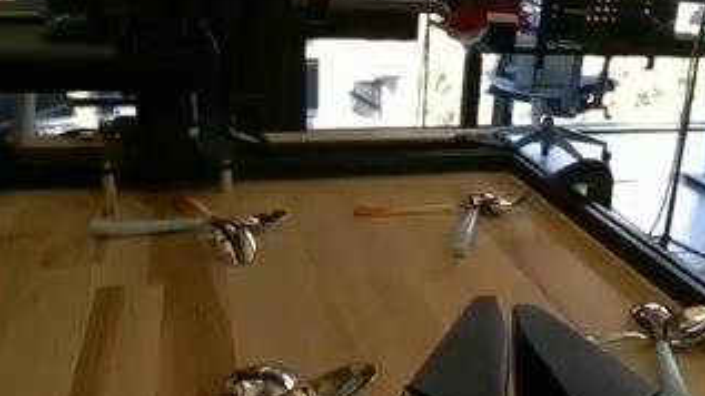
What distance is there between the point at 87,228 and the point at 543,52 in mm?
2189

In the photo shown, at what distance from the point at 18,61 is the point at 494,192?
67.8 cm

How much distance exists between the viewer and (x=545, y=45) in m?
2.528

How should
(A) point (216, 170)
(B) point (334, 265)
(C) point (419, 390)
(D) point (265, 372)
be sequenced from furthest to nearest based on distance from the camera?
(A) point (216, 170)
(B) point (334, 265)
(D) point (265, 372)
(C) point (419, 390)

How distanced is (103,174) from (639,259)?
0.492 meters

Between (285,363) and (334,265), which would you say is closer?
(285,363)

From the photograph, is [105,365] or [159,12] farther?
[159,12]

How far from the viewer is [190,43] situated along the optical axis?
688 millimetres

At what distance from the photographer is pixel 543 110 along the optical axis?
3827mm

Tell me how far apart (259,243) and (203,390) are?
20.6 cm

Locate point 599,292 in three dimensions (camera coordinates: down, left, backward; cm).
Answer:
(7.2, -18.9, -53.3)

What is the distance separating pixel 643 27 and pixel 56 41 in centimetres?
210.6

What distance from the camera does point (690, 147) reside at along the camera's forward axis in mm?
3855

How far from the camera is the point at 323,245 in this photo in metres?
0.610

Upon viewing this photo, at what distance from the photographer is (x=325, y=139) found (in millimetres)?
902

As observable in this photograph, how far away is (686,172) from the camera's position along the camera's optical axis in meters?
3.681

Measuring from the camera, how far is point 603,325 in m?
0.485

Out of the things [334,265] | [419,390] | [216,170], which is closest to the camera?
[419,390]

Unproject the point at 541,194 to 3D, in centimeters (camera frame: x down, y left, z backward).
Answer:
(-0.3, -20.0, -74.2)

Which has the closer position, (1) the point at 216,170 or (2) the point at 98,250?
(2) the point at 98,250

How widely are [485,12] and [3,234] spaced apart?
6.964ft

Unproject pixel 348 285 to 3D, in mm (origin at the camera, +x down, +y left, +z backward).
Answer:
(65, 1, -543)

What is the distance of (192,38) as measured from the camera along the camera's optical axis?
2.253 feet
